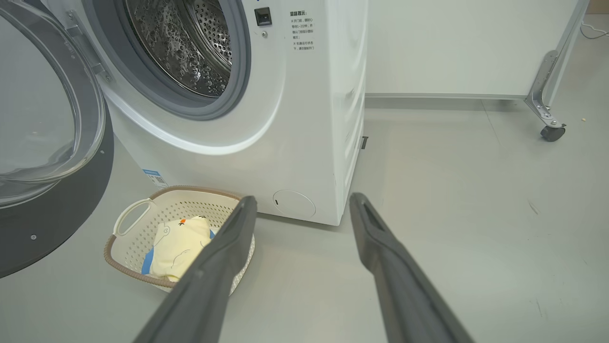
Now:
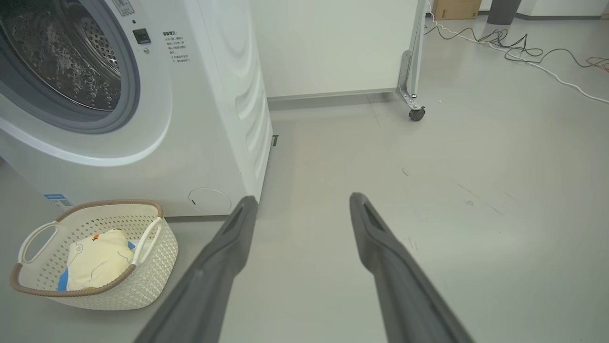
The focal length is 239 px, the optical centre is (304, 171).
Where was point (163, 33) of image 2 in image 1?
[291, 13]
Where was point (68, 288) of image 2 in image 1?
[151, 270]
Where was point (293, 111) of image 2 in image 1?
[386, 111]
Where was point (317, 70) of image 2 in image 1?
[425, 66]
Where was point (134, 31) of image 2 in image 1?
[256, 10]
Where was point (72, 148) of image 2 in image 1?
[173, 131]
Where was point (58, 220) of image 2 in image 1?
[151, 197]
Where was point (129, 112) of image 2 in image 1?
[234, 100]
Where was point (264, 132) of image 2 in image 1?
[358, 133]
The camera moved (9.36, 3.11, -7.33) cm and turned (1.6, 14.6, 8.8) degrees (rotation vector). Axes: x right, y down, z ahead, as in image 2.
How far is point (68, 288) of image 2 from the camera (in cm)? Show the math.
In image 1: (151, 270)
Lens distortion: too large to triangulate
Estimated depth ≈ 45.1 cm
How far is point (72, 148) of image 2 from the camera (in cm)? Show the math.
In image 1: (173, 131)
Lens distortion: too large to triangulate
Estimated depth ≈ 52.4 cm
